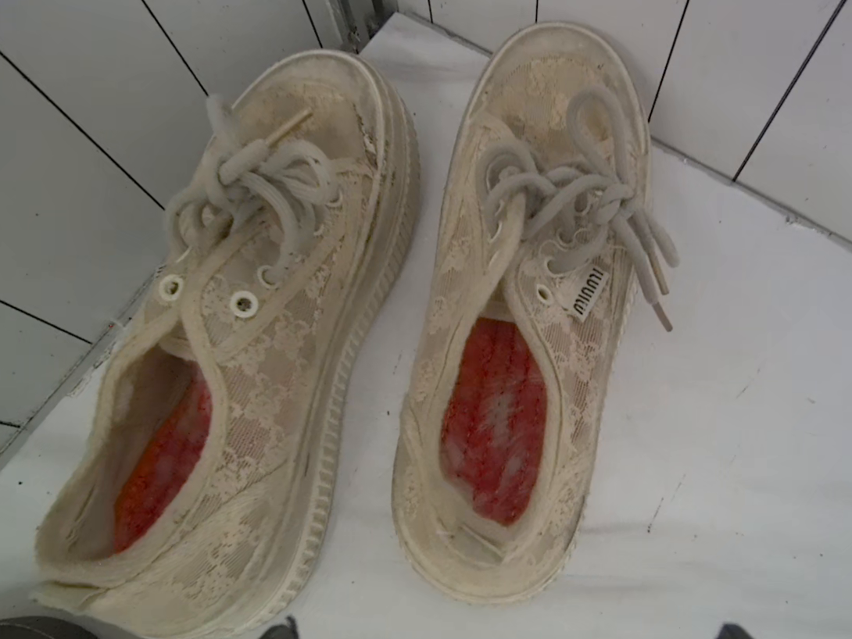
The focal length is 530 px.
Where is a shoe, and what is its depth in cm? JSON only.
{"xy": [553, 237], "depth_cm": 19.4}
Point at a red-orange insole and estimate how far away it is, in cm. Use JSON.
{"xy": [495, 412], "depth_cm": 19.7}
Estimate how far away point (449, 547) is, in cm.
15.7
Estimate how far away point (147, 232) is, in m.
0.295
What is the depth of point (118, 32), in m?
0.251
